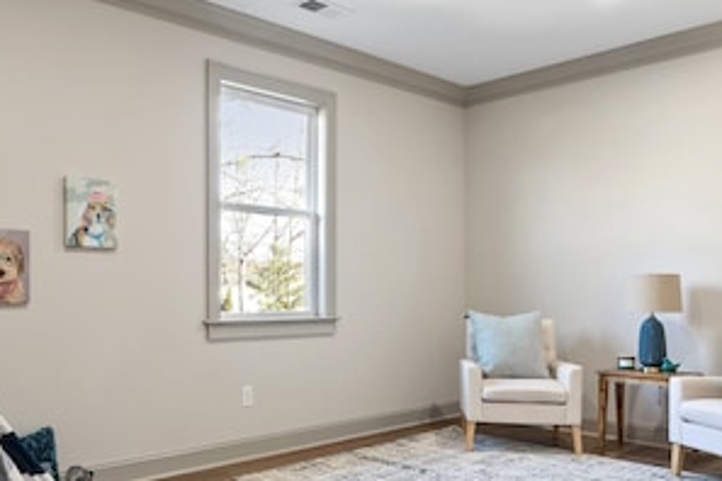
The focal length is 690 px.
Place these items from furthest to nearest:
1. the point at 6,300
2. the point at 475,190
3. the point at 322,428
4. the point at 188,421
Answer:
the point at 475,190, the point at 322,428, the point at 188,421, the point at 6,300

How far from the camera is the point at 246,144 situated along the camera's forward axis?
423cm

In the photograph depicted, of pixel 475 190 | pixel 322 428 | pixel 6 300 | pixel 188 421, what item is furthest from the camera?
pixel 475 190

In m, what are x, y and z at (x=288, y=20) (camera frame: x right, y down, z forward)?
(-0.45, -1.28, 4.13)

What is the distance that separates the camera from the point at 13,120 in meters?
3.11

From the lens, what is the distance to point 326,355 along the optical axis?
175 inches

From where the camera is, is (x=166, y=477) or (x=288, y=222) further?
(x=288, y=222)

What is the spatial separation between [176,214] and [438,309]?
2366mm

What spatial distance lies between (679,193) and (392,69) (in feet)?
6.72

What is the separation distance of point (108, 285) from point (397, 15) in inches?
88.3

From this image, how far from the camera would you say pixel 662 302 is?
4.16 m

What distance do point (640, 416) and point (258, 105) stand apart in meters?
3.16

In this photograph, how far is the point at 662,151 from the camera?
454 centimetres

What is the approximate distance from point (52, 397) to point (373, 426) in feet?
7.43

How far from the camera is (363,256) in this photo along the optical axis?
187 inches

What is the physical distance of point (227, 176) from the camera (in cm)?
411

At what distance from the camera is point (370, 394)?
15.4 feet

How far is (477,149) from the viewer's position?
5.55m

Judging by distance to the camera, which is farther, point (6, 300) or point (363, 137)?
point (363, 137)

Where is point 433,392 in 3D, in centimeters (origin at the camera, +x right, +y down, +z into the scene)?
(53, 116, 518)

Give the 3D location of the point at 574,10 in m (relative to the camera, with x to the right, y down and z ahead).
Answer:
(1.19, -1.29, 4.09)

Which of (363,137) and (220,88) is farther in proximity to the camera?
(363,137)

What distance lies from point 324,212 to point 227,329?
3.53 ft
